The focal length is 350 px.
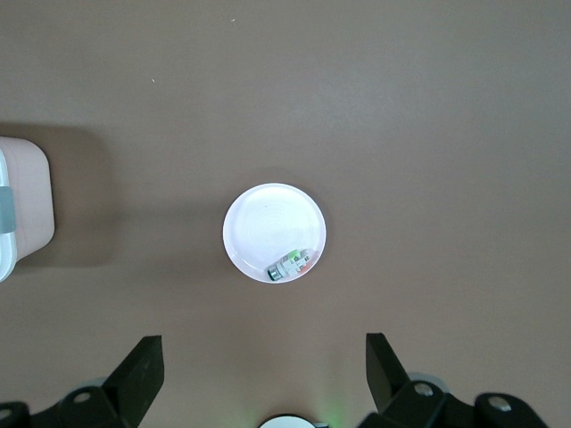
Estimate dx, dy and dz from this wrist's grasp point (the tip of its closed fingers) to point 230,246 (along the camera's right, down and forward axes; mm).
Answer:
(-93, -3, 468)

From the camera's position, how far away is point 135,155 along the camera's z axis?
1.995ft

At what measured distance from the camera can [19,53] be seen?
57.4 cm

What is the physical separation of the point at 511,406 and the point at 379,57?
58.7cm

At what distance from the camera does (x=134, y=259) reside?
64.6cm

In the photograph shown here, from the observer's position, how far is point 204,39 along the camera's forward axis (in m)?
0.571

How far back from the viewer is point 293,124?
59.8 cm

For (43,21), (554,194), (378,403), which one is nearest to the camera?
(378,403)

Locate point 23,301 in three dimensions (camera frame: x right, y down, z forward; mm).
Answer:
(-510, 167, 661)

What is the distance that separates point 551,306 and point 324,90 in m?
0.601

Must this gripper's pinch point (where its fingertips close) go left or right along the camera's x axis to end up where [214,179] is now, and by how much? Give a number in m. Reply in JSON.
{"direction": "left", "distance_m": 0.119}

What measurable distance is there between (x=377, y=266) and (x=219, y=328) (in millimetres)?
328

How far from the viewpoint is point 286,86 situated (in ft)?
1.923

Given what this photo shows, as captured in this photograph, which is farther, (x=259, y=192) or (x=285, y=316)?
(x=285, y=316)

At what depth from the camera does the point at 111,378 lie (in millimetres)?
116

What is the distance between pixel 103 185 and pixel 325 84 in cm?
43.1

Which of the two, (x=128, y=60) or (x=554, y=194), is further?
(x=554, y=194)

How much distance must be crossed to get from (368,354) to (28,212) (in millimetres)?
590

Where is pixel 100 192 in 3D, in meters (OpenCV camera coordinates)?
(-0.338, -0.042, 0.621)

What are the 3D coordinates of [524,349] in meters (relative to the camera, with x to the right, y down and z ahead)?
(0.473, 0.269, 0.683)

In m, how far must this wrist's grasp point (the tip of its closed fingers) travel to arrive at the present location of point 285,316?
0.522

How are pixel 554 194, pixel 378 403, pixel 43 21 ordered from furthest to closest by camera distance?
pixel 554 194 → pixel 43 21 → pixel 378 403

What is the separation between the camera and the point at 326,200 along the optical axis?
624mm

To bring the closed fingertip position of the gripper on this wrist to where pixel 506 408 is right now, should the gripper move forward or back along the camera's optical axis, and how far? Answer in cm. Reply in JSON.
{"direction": "back", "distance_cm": 7.2}

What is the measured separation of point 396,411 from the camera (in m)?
0.094

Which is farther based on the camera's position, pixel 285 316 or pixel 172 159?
pixel 285 316

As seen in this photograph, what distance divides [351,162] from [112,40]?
17.80 inches
